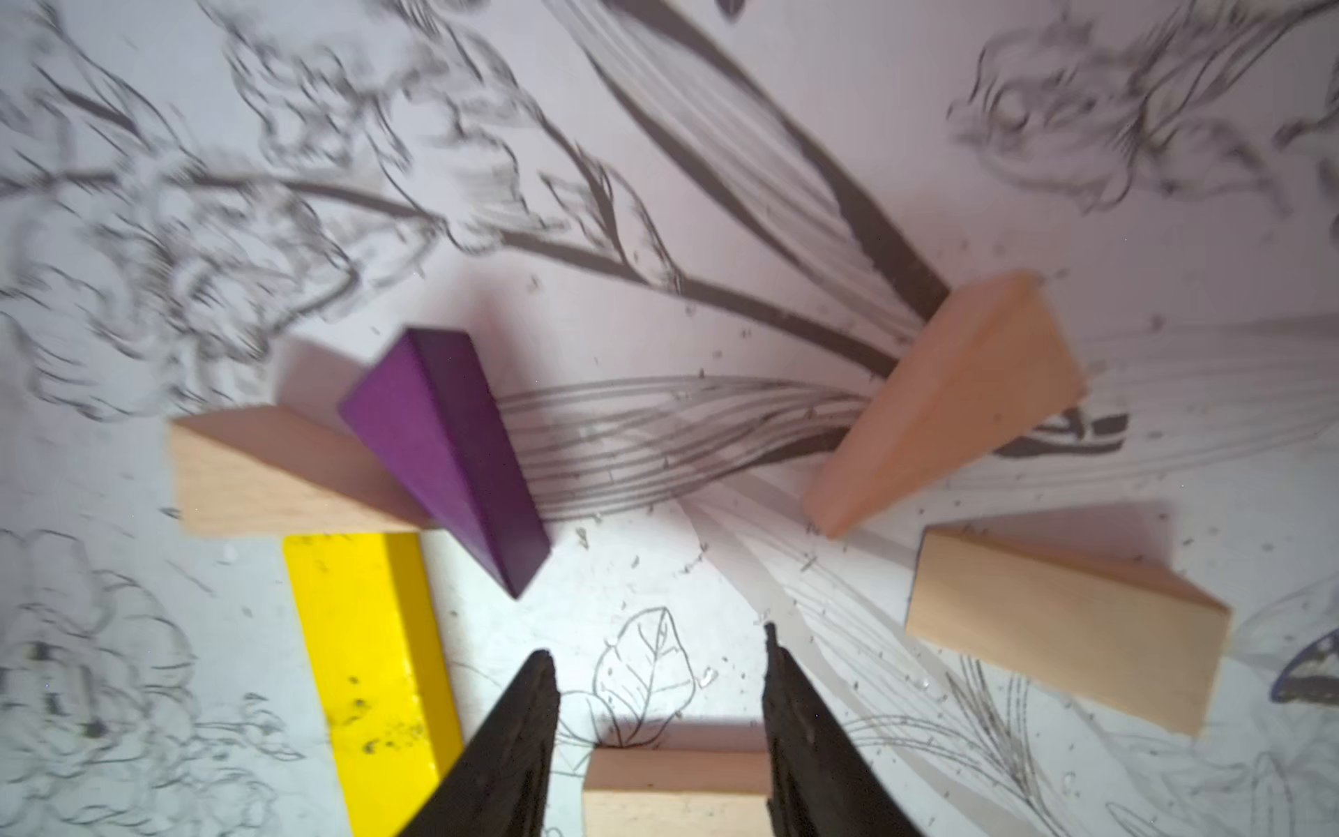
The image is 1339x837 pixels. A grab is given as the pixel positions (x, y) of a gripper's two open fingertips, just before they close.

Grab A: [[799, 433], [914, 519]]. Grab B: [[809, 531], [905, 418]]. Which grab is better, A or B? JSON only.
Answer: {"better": "A", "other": "finger_hits_object"}

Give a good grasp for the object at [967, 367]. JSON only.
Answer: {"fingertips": [[843, 372], [980, 478]]}

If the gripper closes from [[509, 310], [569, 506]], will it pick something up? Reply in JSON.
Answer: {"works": false, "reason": "slips"}

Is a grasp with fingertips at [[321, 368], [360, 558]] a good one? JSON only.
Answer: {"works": true}

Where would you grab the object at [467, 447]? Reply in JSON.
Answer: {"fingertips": [[342, 382], [416, 559]]}

